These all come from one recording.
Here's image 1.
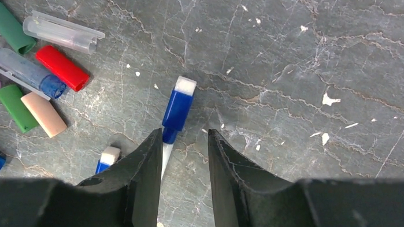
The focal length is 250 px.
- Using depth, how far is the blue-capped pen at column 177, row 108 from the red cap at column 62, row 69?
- 7.2 cm
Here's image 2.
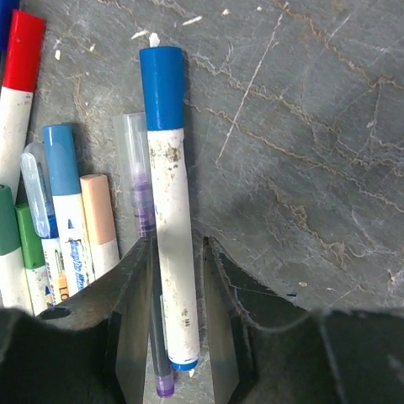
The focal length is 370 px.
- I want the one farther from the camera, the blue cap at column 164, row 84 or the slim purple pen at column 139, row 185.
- The slim purple pen
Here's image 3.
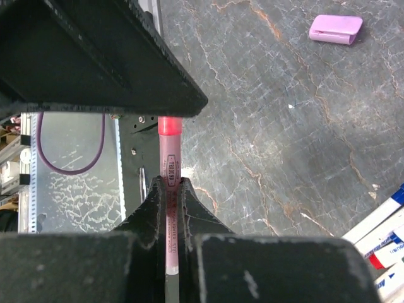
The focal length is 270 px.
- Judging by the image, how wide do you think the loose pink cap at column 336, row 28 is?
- 2.3 cm
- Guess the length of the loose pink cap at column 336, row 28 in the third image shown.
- 4.1 cm
